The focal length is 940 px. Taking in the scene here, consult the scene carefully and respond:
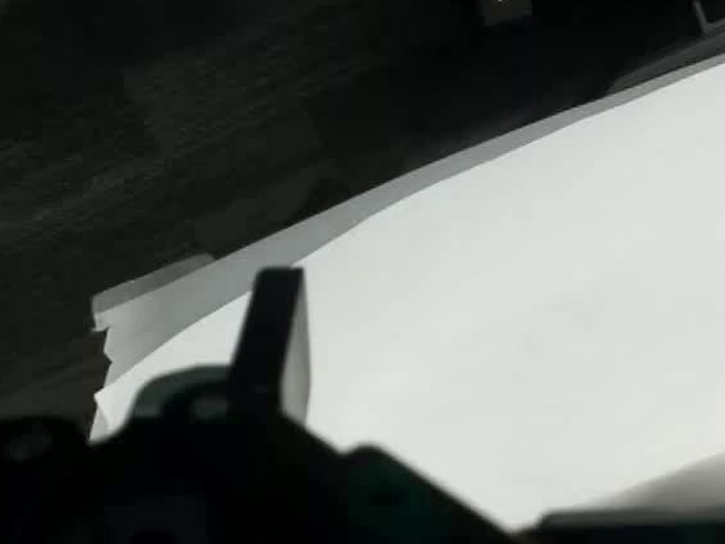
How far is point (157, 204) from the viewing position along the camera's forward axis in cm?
116.5

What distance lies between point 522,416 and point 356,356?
0.220 feet

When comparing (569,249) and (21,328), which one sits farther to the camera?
(21,328)

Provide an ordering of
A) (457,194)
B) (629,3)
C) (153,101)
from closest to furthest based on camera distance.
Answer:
(457,194), (629,3), (153,101)

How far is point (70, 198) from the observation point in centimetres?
117.2

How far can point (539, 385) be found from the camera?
34.7 cm

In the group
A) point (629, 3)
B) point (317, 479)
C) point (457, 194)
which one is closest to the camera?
point (317, 479)

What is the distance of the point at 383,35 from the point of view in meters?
1.07

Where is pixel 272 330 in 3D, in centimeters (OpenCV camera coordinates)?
(-1.3, 0.8, 13.3)

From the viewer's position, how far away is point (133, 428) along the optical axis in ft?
0.38

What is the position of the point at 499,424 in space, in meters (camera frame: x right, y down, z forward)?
(0.052, 0.058, 0.352)

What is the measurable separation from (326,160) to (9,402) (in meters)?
0.53

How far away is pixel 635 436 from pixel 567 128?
120 millimetres

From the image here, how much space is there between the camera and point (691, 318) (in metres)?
0.34

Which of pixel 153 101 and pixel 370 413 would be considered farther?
pixel 153 101

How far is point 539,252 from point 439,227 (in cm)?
3.8

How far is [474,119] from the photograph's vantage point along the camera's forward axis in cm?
109.0

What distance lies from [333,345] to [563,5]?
31.44 inches

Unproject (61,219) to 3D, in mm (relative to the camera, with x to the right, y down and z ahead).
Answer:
(-366, -65, 1180)

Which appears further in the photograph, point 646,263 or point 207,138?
point 207,138

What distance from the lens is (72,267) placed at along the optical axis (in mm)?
1198

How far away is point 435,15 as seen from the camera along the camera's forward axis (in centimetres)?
106.1

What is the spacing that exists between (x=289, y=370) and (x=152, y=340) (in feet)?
0.71
